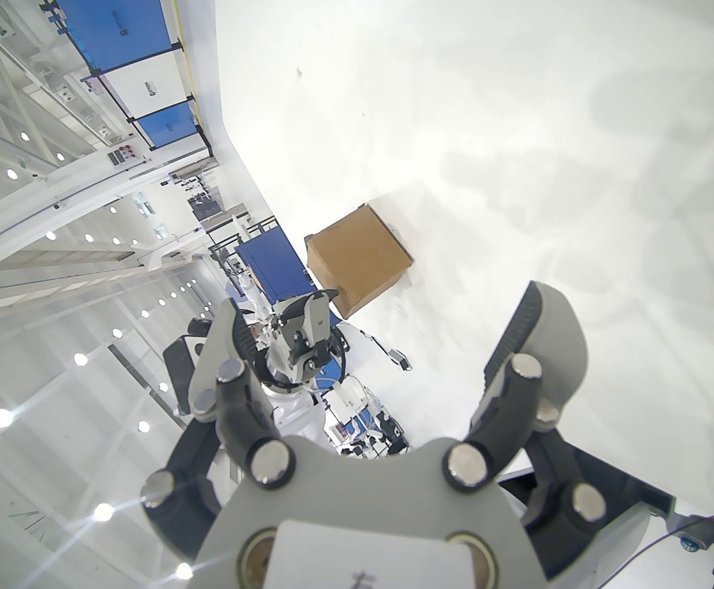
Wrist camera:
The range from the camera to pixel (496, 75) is 13.2 cm.
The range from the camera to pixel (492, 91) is 13.8 cm.
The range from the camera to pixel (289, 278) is 139.4 cm.
